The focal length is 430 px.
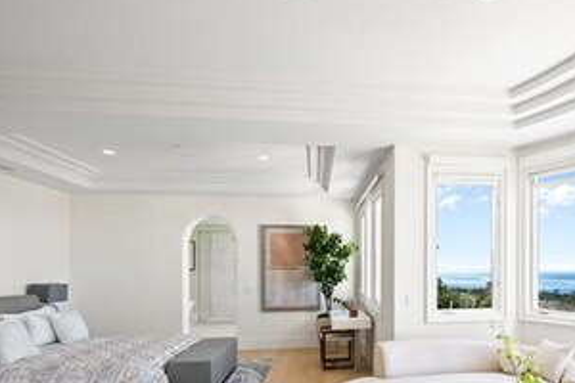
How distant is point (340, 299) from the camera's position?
735 cm

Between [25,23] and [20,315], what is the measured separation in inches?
149

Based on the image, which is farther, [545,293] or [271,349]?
[271,349]

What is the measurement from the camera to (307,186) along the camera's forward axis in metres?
7.08

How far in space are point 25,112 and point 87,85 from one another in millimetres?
602

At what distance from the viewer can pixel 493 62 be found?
3.07 meters

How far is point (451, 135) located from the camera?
386 centimetres

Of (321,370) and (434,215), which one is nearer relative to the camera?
(434,215)

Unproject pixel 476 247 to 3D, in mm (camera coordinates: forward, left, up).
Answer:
(4054, -1975, -585)

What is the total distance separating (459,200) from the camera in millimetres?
4171

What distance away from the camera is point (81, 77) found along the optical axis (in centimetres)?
377

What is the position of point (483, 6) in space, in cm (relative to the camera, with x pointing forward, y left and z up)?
(247, -115, 102)

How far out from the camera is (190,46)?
3289 mm

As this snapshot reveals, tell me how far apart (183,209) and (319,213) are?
2273 mm

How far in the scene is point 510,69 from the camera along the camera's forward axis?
3.15 meters

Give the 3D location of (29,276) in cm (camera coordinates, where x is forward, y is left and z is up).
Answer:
(685, 348, -134)

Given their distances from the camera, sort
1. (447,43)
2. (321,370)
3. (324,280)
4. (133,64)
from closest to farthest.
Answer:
(447,43), (133,64), (321,370), (324,280)

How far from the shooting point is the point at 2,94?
3.84 meters

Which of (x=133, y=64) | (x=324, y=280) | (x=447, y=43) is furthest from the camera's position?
(x=324, y=280)

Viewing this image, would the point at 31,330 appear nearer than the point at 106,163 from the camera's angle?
Yes

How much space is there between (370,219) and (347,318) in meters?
1.54

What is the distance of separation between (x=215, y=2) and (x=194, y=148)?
3.02 meters

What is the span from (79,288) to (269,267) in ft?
9.97
